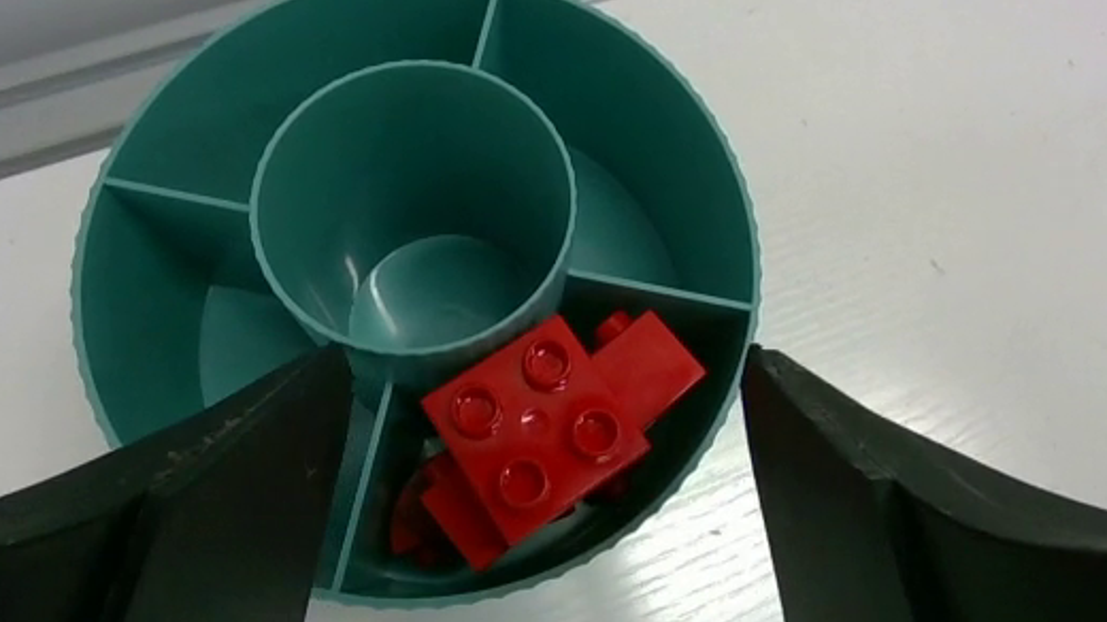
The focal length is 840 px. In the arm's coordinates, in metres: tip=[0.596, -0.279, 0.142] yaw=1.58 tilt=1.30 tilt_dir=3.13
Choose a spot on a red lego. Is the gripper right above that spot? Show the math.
Red lego: at (537, 433)
Where the gripper would land: (541, 378)
Gap right in the image: about 0.000 m
Gap up in the image: about -0.010 m
Image right, in the arm's axes = (cos(yaw), sin(yaw)) = (cos(1.58), sin(1.58)) = (-0.009, 1.000)
Image up, in the arm's axes = (-sin(yaw), cos(yaw)) = (-1.000, -0.009)
Move = gap right * image right + gap up * image up = 0.000 * (-0.009, 1.000) + (-0.010) * (-1.000, -0.009) = (0.010, 0.000) m
Goal = tip + move = (0.596, -0.279) + (0.010, 0.000) = (0.606, -0.279) m
Length of the move = sqrt(0.010^2 + 0.000^2) = 0.010 m
Lined up (within 0.02 m)? 0.010 < 0.02, so yes
